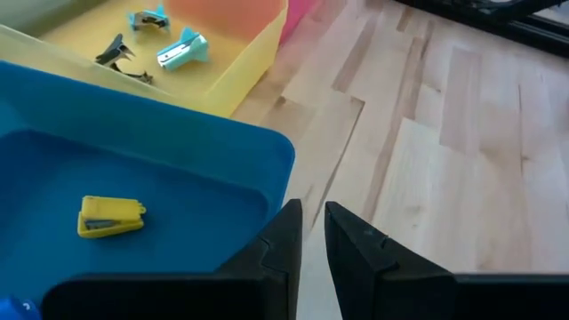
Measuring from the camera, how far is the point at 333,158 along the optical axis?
0.857ft

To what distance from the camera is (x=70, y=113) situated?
217 mm

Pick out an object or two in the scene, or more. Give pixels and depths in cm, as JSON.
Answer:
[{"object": "blue bin", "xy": [178, 178], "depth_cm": 23.0}]

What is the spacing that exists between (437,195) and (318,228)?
4.57 inches

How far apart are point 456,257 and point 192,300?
0.24m

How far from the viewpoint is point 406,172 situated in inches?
10.34

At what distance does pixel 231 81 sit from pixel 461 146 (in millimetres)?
235

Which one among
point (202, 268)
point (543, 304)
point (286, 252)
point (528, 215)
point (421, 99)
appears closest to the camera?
point (543, 304)

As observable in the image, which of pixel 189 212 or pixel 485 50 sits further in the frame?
pixel 485 50

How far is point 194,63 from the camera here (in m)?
0.31

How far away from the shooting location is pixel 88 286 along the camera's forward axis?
36 millimetres

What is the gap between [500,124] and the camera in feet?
1.04

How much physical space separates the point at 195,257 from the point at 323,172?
0.403 ft

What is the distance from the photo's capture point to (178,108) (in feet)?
0.63

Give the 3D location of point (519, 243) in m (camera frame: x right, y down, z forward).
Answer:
(0.192, 0.066, 0.236)

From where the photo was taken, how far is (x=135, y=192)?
0.22 metres

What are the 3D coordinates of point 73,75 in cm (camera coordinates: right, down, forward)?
(-17.0, -7.0, 22.8)

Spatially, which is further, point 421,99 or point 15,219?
point 421,99
